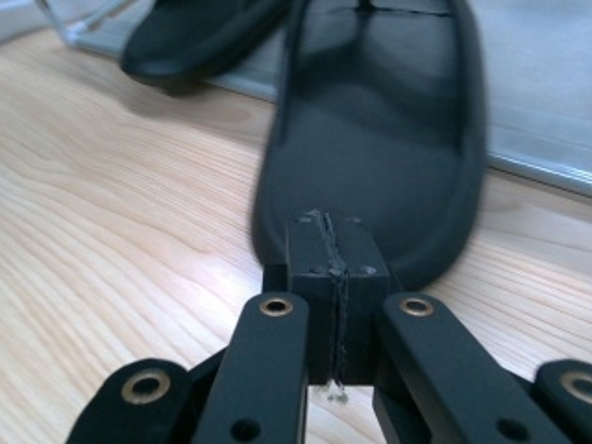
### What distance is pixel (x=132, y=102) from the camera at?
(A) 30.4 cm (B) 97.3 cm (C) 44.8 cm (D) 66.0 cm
A

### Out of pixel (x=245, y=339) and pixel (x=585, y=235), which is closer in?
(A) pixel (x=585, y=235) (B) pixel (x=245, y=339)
B

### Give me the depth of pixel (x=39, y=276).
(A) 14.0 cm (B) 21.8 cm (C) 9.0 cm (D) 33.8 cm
B

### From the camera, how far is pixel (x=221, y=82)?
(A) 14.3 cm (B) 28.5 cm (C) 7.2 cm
B

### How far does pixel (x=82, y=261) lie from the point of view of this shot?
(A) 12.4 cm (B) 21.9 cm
B

